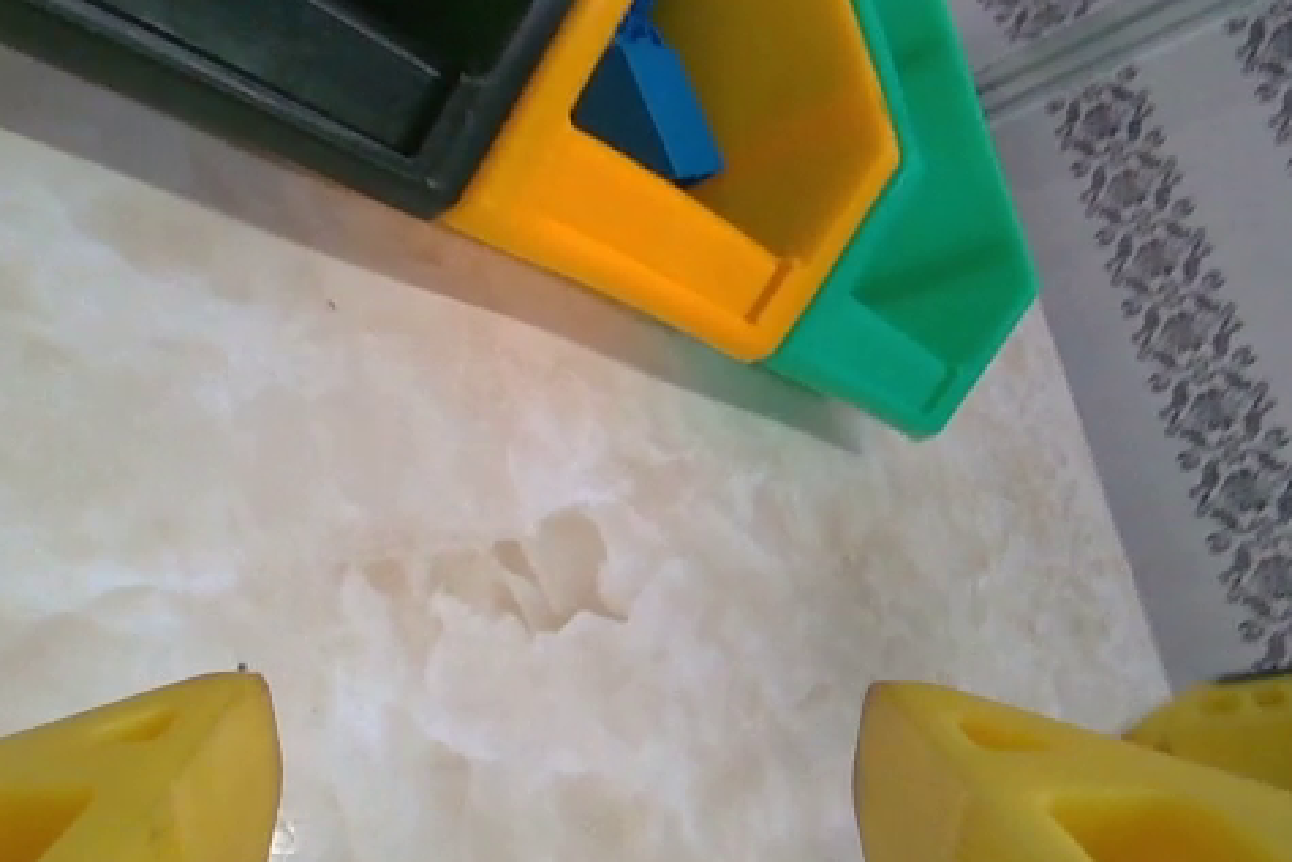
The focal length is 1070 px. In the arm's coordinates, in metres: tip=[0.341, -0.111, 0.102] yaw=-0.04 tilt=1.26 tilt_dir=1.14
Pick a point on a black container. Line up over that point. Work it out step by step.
Black container: pixel (368, 44)
Where the gripper would land: (46, 845)
Gap right in the image ~ -0.005 m (as if seen from straight overhead; perspective puts the point's pixel right of the landing spot)
Gap up in the image ~ 0.119 m
Image right, in the arm's axes = (cos(yaw), sin(yaw)) = (cos(-0.04), sin(-0.04)) = (0.999, -0.040)
Image up, in the arm's axes = (-sin(yaw), cos(yaw)) = (0.040, 0.999)
Move = gap right * image right + gap up * image up = -0.005 * (0.999, -0.040) + 0.119 * (0.040, 0.999) = (0.000, 0.119) m
New position = tip + move = (0.341, -0.111) + (0.000, 0.119) = (0.341, 0.008) m
Length of the move = sqrt(0.000**2 + 0.119**2) = 0.119 m
Lined up already (within 0.02 m)? 0.119 >= 0.02, so no
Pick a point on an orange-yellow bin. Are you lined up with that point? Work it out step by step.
Orange-yellow bin: pixel (730, 256)
Where the gripper would land: (46, 845)
Gap right in the image ~ 0.109 m
Gap up in the image ~ 0.145 m
Image right, in the arm's axes = (cos(yaw), sin(yaw)) = (cos(-0.04), sin(-0.04)) = (0.999, -0.040)
Image up, in the arm's axes = (-sin(yaw), cos(yaw)) = (0.040, 0.999)
Move = gap right * image right + gap up * image up = 0.109 * (0.999, -0.040) + 0.145 * (0.040, 0.999) = (0.115, 0.140) m
New position = tip + move = (0.341, -0.111) + (0.115, 0.140) = (0.456, 0.029) m
Length of the move = sqrt(0.115**2 + 0.140**2) = 0.181 m
Lined up (within 0.02 m)? 0.181 >= 0.02, so no
